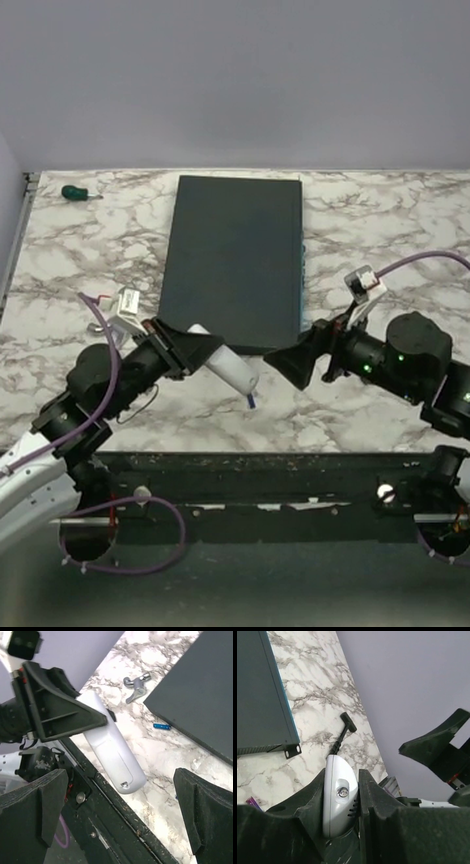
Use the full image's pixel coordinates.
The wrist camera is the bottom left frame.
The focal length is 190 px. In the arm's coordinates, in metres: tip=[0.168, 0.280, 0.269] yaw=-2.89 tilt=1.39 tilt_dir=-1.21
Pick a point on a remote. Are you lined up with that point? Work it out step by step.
Remote: pixel (115, 755)
Going straight down, the gripper lands at: (198, 815)
Error right in the picture ≈ -0.045 m
Error up in the picture ≈ 0.052 m
Picture right, in the arm's axes = (cos(yaw), sin(yaw)) = (cos(-2.89), sin(-2.89)) = (-0.969, -0.249)
Picture up, in the arm's axes = (-sin(yaw), cos(yaw)) = (0.249, -0.969)
Move = error right * picture right + error up * picture up = -0.045 * (-0.969, -0.249) + 0.052 * (0.249, -0.969) = (0.057, -0.039) m
Goal = tip + move = (0.168, 0.280) + (0.057, -0.039) = (0.225, 0.241) m
Length of the move = sqrt(0.057^2 + (-0.039)^2) = 0.069 m
Lined up (within 0.02 m)? 0.069 >= 0.02, so no
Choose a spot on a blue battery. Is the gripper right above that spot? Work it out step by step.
Blue battery: pixel (162, 726)
Going straight down, the gripper lands at: (198, 815)
Error right in the picture ≈ -0.041 m
Error up in the picture ≈ 0.198 m
Picture right, in the arm's axes = (cos(yaw), sin(yaw)) = (cos(-2.89), sin(-2.89)) = (-0.969, -0.249)
Picture up, in the arm's axes = (-sin(yaw), cos(yaw)) = (0.249, -0.969)
Move = error right * picture right + error up * picture up = -0.041 * (-0.969, -0.249) + 0.198 * (0.249, -0.969) = (0.089, -0.182) m
Goal = tip + move = (0.168, 0.280) + (0.089, -0.182) = (0.257, 0.098) m
Length of the move = sqrt(0.089^2 + (-0.182)^2) = 0.203 m
Lined up (within 0.02 m)? 0.203 >= 0.02, so no
